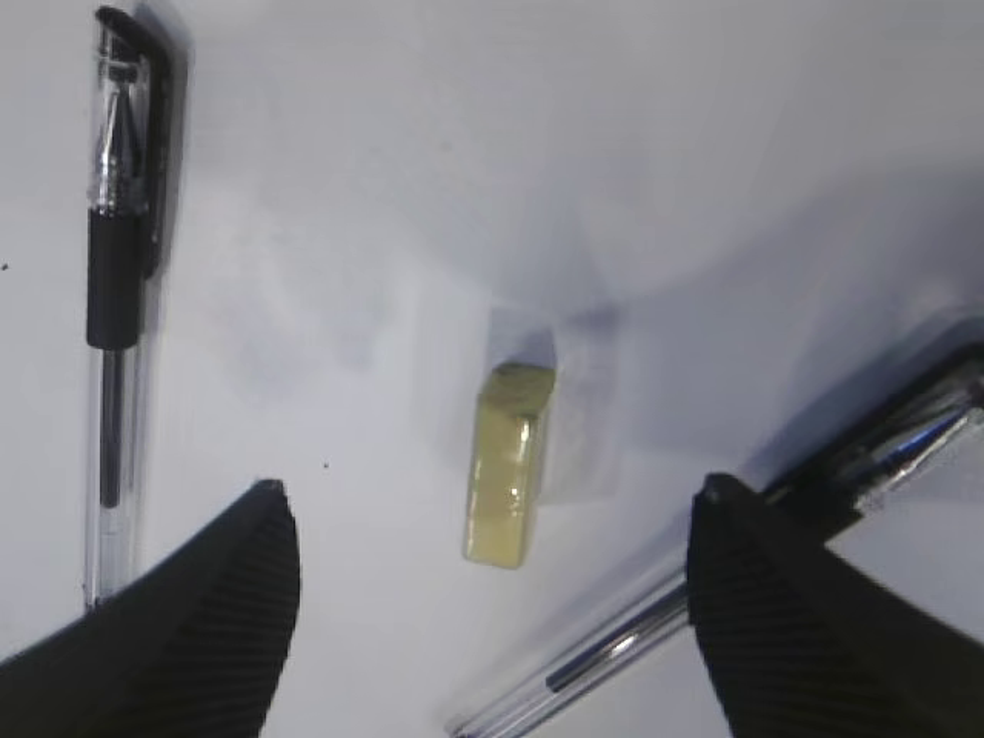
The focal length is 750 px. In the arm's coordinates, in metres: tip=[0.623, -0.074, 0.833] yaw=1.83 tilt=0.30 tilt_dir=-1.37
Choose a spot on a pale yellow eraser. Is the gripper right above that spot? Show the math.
Pale yellow eraser: at (511, 415)
Where the gripper would land: (508, 457)
Gap right in the image ≈ 0.000 m
Gap up in the image ≈ 0.008 m
Image right, in the arm's axes = (cos(yaw), sin(yaw)) = (cos(1.83), sin(1.83)) = (-0.256, 0.967)
Image up, in the arm's axes = (-sin(yaw), cos(yaw)) = (-0.967, -0.256)
Move = gap right × image right + gap up × image up = 0.000 × (-0.256, 0.967) + 0.008 × (-0.967, -0.256) = (-0.008, -0.002) m
Goal = tip + move = (0.623, -0.074) + (-0.008, -0.002) = (0.615, -0.076) m
Length of the move = √((-0.008)² + (-0.002)²) = 0.008 m
Lined up (within 0.02 m)? 0.008 < 0.02, so yes
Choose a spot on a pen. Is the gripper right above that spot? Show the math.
Pen: at (131, 111)
Where the gripper would land: (508, 457)
Gap right in the image ≈ -0.081 m
Gap up in the image ≈ 0.054 m
Image right, in the arm's axes = (cos(yaw), sin(yaw)) = (cos(1.83), sin(1.83)) = (-0.256, 0.967)
Image up, in the arm's axes = (-sin(yaw), cos(yaw)) = (-0.967, -0.256)
Move = gap right × image right + gap up × image up = -0.081 × (-0.256, 0.967) + 0.054 × (-0.967, -0.256) = (-0.031, -0.092) m
Goal = tip + move = (0.623, -0.074) + (-0.031, -0.092) = (0.592, -0.166) m
Length of the move = √((-0.031)² + (-0.092)²) = 0.097 m
Lined up (within 0.02 m)? 0.097 ≥ 0.02, so no
